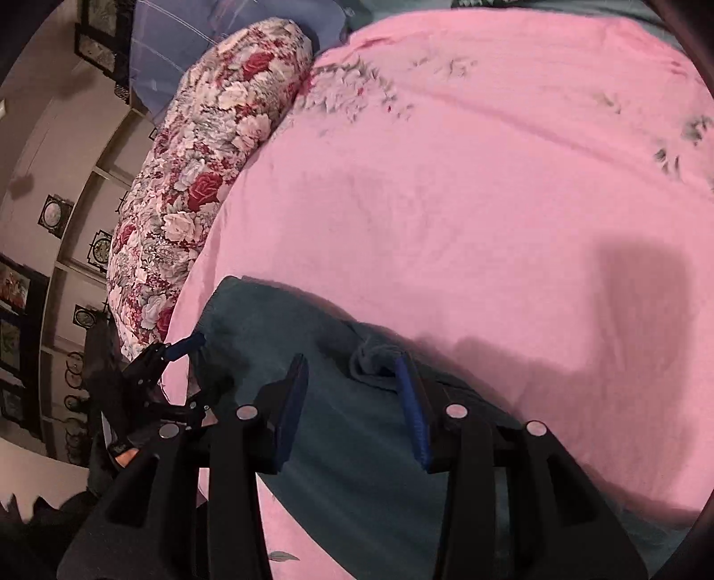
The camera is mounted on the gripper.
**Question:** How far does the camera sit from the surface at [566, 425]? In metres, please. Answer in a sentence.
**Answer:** The camera sees the surface at [566, 425] at a depth of 0.099 metres.

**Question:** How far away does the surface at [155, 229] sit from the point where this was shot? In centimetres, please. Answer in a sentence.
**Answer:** The surface at [155, 229] lies at roughly 38.8 centimetres from the camera.

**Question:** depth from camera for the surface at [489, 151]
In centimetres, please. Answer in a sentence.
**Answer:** Relative to the camera, the surface at [489, 151] sits at a depth of 17.6 centimetres.

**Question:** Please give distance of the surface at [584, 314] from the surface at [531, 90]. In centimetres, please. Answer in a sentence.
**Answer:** The distance from the surface at [584, 314] to the surface at [531, 90] is 20.6 centimetres.

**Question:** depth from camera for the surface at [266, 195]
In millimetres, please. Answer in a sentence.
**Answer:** The estimated depth of the surface at [266, 195] from the camera is 358 millimetres.

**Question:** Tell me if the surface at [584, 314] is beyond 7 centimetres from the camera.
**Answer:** Yes

